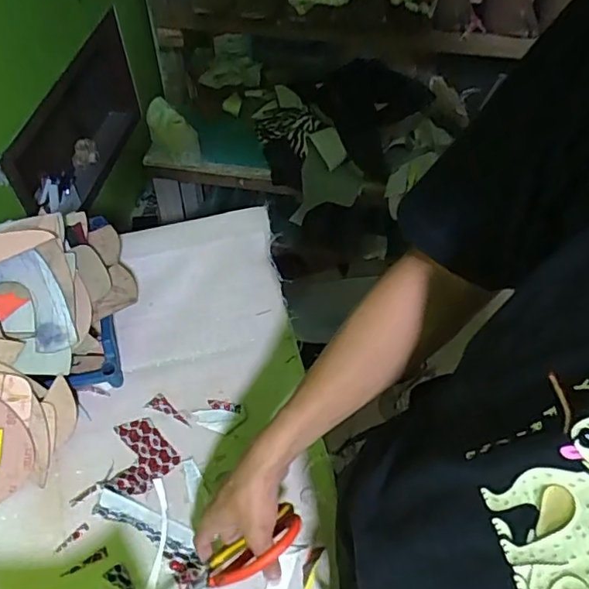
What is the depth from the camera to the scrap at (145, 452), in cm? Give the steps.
Edge pixels: (142, 418), (142, 494)
Physical span across the line of sight ≈ 9.7 cm
Apparent span = 494 - 418 = 76 px
Focal length ≈ 540 px
Distance = focal length · physical span / apparent span = 540 · 9.7 / 76 = 68.9 cm
